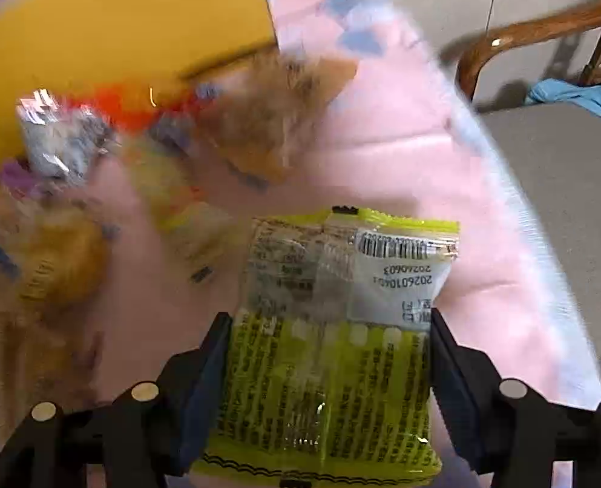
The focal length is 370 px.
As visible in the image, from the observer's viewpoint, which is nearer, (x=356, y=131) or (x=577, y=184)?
(x=356, y=131)

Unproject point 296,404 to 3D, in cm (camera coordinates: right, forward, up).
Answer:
(-0.2, 9.2, -4.2)

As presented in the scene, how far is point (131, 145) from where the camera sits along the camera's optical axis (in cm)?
19.1

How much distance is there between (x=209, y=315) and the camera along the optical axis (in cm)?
16.5

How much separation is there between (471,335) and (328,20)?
226 mm

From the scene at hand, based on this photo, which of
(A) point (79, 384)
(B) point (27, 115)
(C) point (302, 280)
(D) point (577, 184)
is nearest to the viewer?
(C) point (302, 280)

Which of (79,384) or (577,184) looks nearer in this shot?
(79,384)

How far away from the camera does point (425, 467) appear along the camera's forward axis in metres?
0.083

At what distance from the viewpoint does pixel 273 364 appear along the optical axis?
0.098 m

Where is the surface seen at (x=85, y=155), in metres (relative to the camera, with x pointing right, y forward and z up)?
(-0.135, 0.199, 0.053)

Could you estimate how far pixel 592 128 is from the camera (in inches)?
16.99

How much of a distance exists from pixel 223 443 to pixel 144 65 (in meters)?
0.210

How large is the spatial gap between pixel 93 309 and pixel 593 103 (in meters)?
0.704

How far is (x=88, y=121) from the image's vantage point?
7.81 inches

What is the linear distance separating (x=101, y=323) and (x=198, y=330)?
58 millimetres

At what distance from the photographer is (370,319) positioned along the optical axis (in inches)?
4.00

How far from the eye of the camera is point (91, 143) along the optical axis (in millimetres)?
201

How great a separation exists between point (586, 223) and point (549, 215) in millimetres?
60

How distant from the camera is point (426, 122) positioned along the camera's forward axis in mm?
184

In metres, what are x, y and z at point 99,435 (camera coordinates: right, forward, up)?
(-0.045, 0.066, -0.043)

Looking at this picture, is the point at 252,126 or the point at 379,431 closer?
the point at 379,431

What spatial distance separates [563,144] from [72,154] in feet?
1.917

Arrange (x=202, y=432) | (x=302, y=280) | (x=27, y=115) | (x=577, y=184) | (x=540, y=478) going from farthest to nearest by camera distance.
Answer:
(x=577, y=184) > (x=27, y=115) > (x=302, y=280) > (x=202, y=432) > (x=540, y=478)
